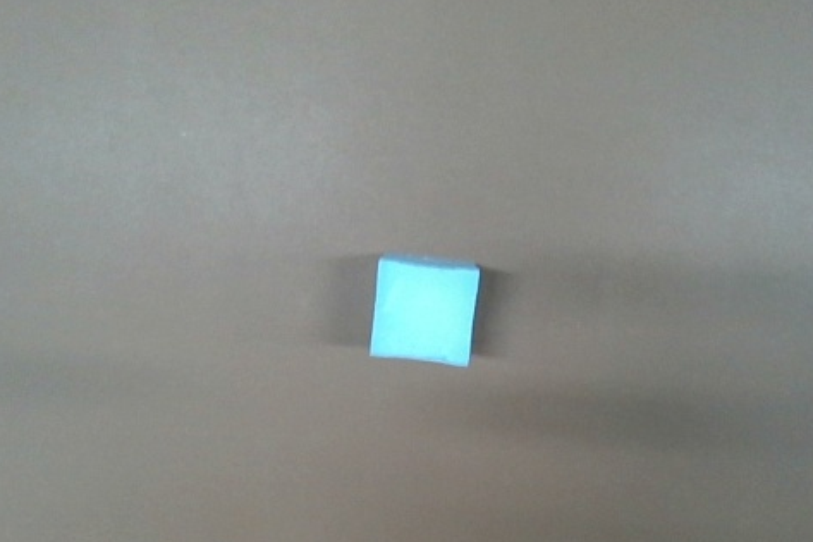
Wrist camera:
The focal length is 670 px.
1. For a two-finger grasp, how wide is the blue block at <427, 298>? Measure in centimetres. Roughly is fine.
6
